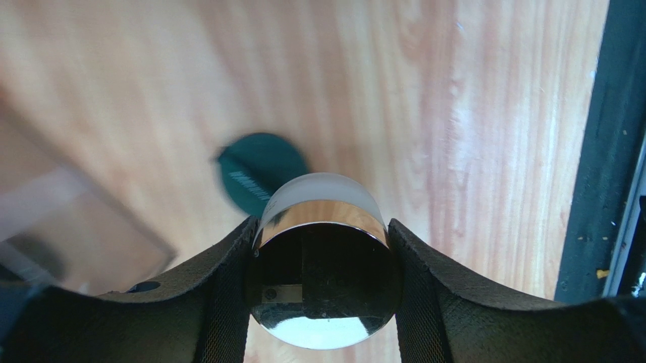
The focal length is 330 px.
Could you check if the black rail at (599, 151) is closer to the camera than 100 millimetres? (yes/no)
No.
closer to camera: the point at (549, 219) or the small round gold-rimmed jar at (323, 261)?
The small round gold-rimmed jar at (323, 261).
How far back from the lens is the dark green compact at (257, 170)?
174 millimetres.
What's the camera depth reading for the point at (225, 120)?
169 millimetres.
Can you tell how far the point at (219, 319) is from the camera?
84 millimetres.
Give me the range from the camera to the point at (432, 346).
82 millimetres.
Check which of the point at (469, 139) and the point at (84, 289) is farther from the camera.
The point at (84, 289).
